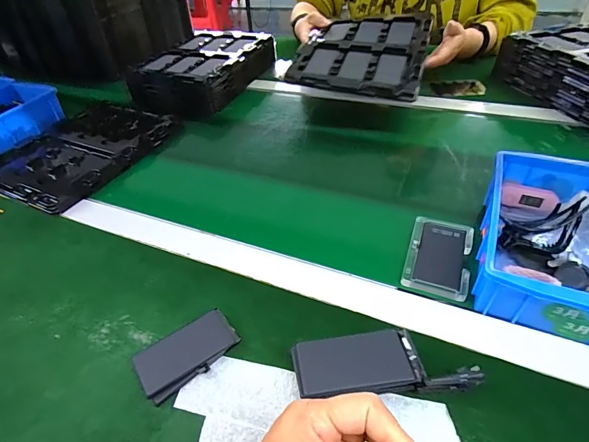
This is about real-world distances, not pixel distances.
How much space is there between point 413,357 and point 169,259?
10.71 inches

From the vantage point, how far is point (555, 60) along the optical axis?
24.21 inches

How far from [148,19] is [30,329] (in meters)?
0.85

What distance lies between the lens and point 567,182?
0.42 metres

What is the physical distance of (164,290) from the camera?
378 mm

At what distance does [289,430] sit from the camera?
191 mm

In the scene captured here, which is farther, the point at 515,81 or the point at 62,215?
the point at 515,81

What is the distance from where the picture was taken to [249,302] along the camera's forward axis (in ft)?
1.20

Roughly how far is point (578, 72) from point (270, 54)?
56.5 cm

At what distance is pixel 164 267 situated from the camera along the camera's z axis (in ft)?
1.32

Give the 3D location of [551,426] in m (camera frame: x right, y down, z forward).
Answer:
(0.186, 0.149, 0.278)

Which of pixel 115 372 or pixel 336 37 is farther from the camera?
pixel 336 37

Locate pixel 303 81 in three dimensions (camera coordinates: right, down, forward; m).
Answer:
(0.013, -0.237, 0.619)

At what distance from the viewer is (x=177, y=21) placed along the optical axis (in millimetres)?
999

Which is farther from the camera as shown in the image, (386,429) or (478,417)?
(478,417)

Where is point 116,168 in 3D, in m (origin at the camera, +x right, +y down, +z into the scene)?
(-0.278, -0.081, 0.548)

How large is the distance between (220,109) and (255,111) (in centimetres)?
10.5

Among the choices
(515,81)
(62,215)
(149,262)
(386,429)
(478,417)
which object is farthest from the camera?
(515,81)

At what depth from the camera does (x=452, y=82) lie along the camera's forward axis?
0.73 meters

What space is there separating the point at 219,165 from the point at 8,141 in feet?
1.22

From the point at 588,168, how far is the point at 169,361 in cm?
47.2

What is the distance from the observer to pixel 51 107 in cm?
67.0

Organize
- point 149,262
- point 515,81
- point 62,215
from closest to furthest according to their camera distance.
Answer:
point 149,262, point 62,215, point 515,81
